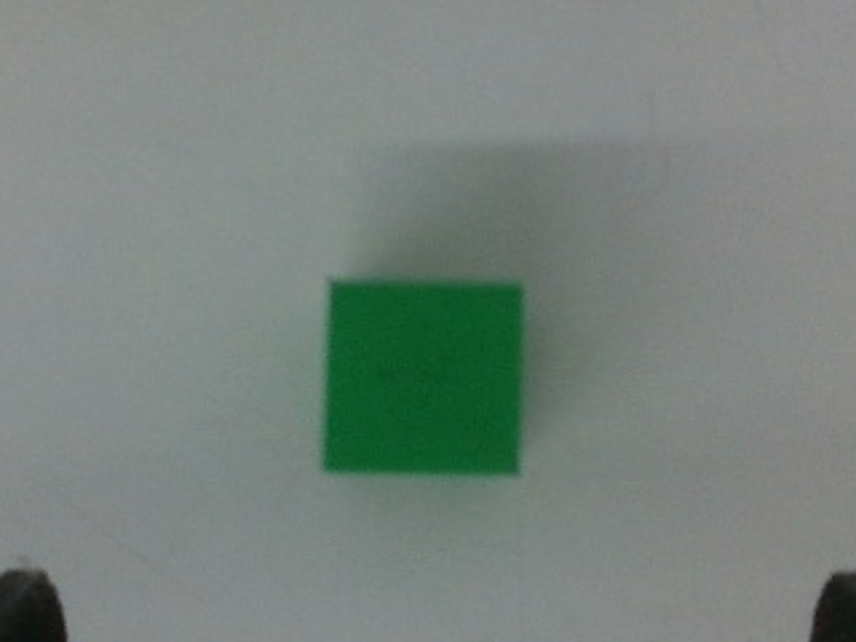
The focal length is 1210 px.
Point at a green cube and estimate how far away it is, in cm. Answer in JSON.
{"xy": [423, 362], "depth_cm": 30.3}
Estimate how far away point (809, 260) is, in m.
0.352
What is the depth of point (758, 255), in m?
0.352
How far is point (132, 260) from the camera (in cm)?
35.5
